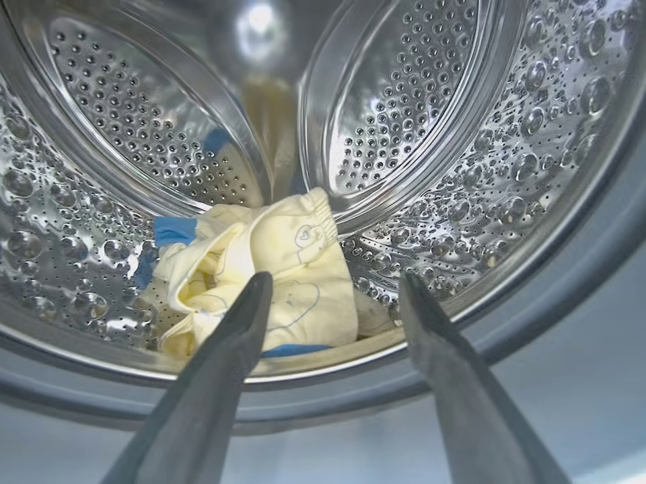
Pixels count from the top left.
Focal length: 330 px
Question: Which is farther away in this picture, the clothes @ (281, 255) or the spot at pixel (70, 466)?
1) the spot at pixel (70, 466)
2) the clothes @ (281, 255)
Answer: 2

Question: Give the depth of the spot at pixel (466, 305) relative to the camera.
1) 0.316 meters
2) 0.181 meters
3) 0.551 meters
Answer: 2

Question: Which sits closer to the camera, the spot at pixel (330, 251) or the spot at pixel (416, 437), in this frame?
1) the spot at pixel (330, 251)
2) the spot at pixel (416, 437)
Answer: 2

